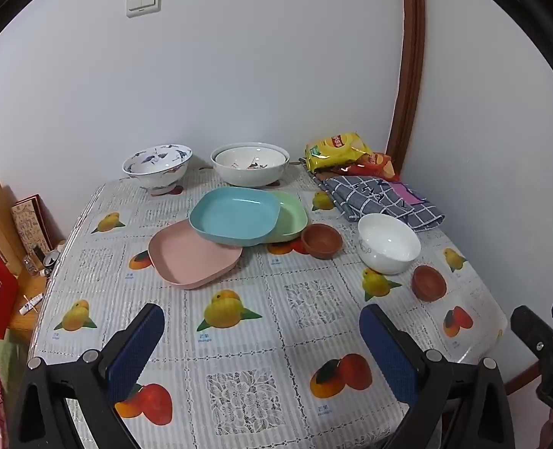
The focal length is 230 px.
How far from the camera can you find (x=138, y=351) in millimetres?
72

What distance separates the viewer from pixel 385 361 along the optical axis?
3.06 inches

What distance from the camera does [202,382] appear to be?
21.6cm

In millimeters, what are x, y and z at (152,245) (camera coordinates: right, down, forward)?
(-206, 33, 352)

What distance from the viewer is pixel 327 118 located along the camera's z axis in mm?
670

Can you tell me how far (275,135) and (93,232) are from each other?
1.805 ft

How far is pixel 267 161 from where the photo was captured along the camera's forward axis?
63.3cm

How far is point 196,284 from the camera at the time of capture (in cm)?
31.0

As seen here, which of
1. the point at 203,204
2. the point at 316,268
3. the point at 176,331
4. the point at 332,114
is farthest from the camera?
the point at 332,114

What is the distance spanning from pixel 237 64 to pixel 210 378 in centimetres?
67.5

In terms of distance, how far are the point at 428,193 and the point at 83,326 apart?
37.30 inches

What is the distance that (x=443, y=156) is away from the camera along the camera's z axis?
1.903 feet

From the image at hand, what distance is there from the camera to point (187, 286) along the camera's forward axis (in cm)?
30.4

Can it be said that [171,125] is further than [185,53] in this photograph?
Yes

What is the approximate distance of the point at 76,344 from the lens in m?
0.21

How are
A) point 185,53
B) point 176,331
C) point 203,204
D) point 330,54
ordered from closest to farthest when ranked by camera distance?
point 176,331
point 203,204
point 185,53
point 330,54

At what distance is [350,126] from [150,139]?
0.62 m

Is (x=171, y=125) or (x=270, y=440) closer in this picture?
(x=270, y=440)

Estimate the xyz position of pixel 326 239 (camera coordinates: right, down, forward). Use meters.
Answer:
(0.089, 0.025, 0.410)

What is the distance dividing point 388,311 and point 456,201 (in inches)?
19.43

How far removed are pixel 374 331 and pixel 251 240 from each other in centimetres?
25.7

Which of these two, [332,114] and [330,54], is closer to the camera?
[330,54]

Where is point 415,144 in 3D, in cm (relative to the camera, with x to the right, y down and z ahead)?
(48.9, -28.8, 68.5)
